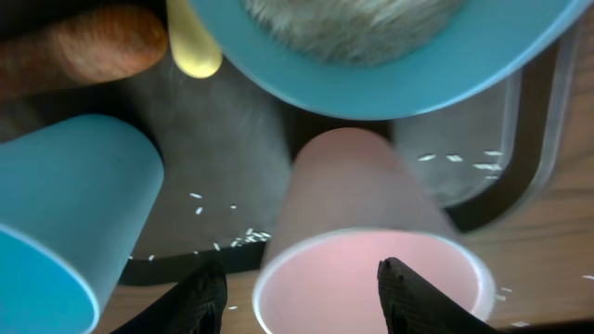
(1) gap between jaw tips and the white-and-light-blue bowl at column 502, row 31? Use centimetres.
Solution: 9.9 cm.
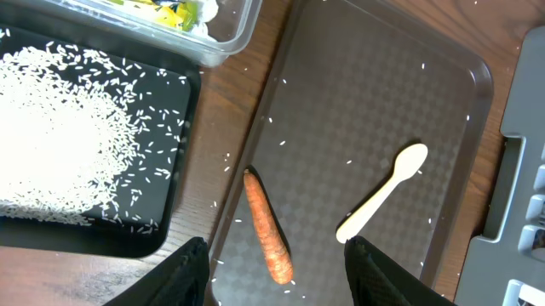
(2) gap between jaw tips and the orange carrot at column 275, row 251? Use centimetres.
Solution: 20.8 cm.
